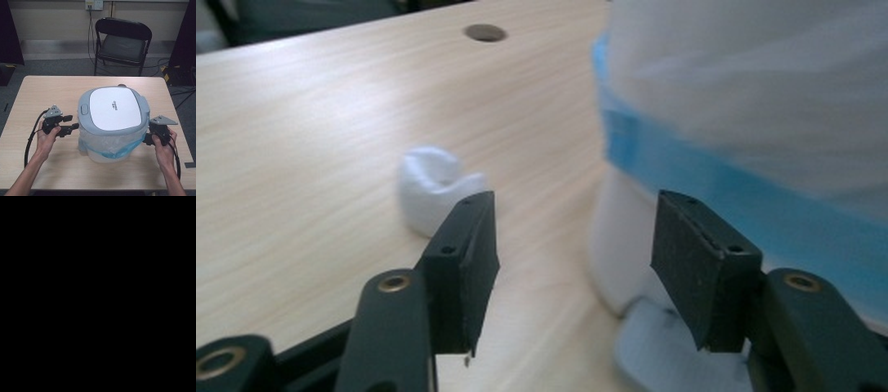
[request] Estimate the camera's range to the point at <332, 202>. [centimeters] A rough figure will do.
[reply] 22
[request] Please tell me the depth of the small white scrap near <433, 188> as seen from the camera. [centimeters] A rough figure will do.
[reply] 19
[request] Which is closer to the camera if you compare the point at <325, 26> and the point at <343, 54>?
[reply] point at <343, 54>
[request] If I drew a straight line from the small white scrap near <433, 188> to the point at <512, 342>, how long would it be, in centimeters? A rough figure will do.
[reply] 9
[request] If you measured from the camera, would the point at <345, 226> or the point at <702, 361> be closer?
[reply] point at <702, 361>
[request] Tell me the distance between the point at <506, 39> and the point at <345, 226>. [centimeters] A rough figure will do.
[reply] 29
[request] I'd like the distance from the camera to the point at <506, 39>. [centimeters] A rough figure will do.
[reply] 41
